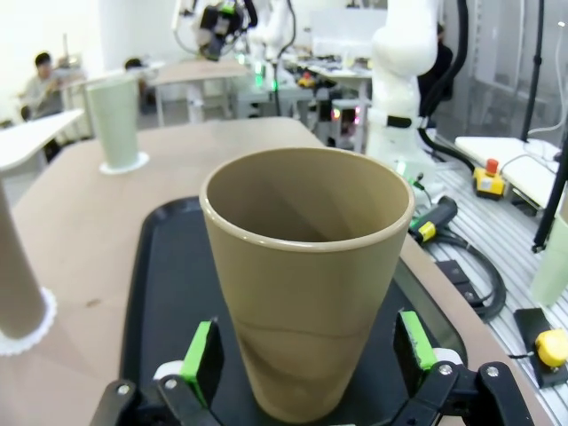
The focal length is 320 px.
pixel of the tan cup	column 306, row 267
